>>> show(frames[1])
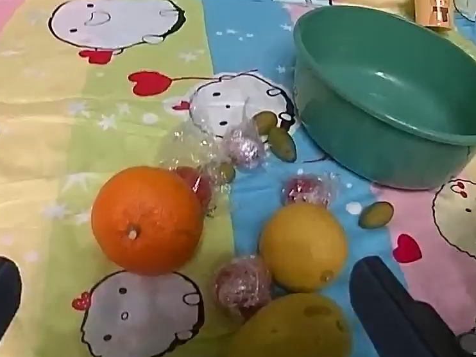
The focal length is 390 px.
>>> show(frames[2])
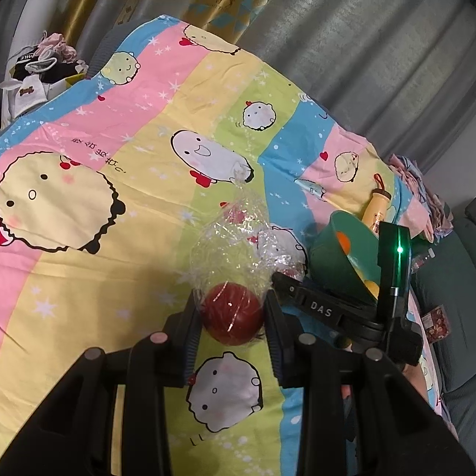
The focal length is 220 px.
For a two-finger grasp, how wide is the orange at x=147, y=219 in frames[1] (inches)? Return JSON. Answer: {"answer_in": 2.6}
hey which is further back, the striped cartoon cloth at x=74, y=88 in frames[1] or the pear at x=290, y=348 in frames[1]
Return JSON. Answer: {"answer": "striped cartoon cloth"}
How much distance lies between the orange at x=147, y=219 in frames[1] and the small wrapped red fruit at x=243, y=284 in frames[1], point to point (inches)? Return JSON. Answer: {"answer_in": 2.5}
